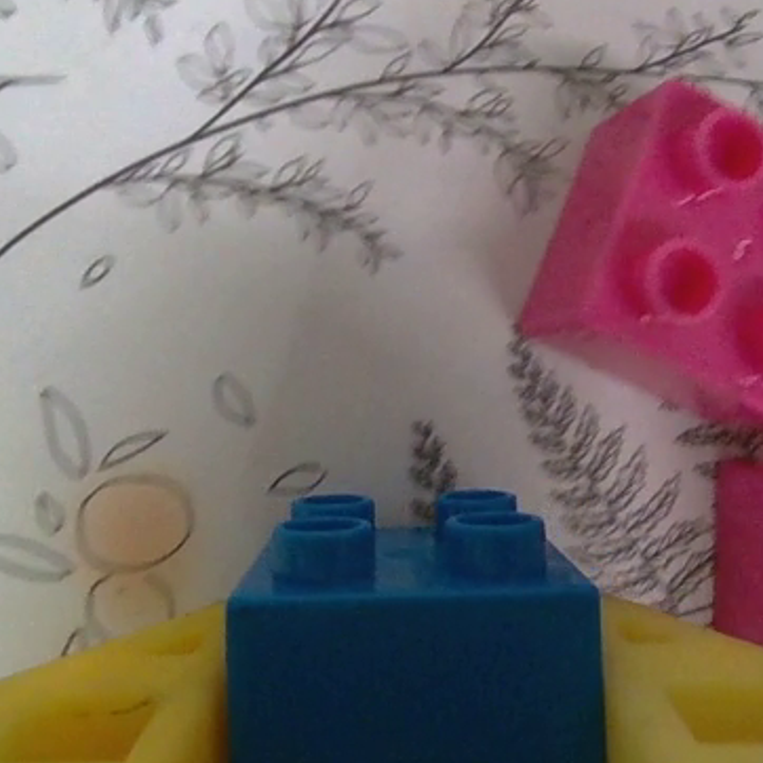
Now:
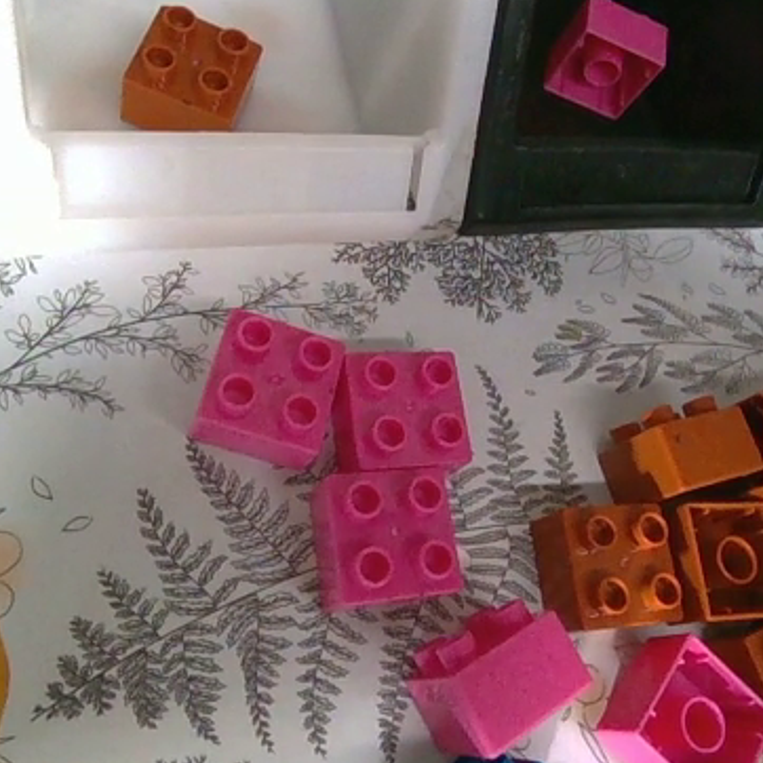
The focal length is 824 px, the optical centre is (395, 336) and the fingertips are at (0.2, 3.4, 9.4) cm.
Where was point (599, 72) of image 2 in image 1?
out of view
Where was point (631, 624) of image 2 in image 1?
out of view
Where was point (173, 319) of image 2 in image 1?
[508, 76]
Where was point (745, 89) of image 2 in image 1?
out of view
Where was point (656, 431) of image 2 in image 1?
out of view
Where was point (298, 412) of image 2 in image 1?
out of view
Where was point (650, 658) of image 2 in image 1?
out of view
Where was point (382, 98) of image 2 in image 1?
out of view
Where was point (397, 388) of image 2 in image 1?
out of view
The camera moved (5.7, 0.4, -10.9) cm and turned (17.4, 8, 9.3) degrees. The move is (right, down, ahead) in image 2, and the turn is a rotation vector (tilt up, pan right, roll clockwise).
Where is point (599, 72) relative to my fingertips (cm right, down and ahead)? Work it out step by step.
Match in image 1: out of view, so can't triangulate
Estimated depth ~ 29.5 cm
Right of the camera = (x - centre x) * depth / focal length = (599 - 395) * 29.5 / 824 = 7.3 cm
Down from the camera = (y - centre y) * depth / focal length = (72 - 336) * 29.5 / 824 = -9.5 cm
Offset = (right, down, depth) - fingertips = (7.3, -9.5, 29.5) - (0.2, 3.4, 9.4) = (7.1, -12.9, 20.1) cm
Would closing now pinch that exact spot? no
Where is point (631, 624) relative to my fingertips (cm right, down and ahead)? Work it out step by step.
Match in image 1: out of view, so can't triangulate
Estimated depth ~ 21.2 cm
Right of the camera = (x - centre x) * depth / focal length = (631 - 395) * 21.2 / 824 = 6.1 cm
Down from the camera = (y - centre y) * depth / focal length = (624 - 336) * 21.2 / 824 = 7.4 cm
Offset = (right, down, depth) - fingertips = (6.1, 7.4, 21.2) - (0.2, 3.4, 9.4) = (5.9, 4.0, 11.8) cm
Would closing now pinch that exact spot? no
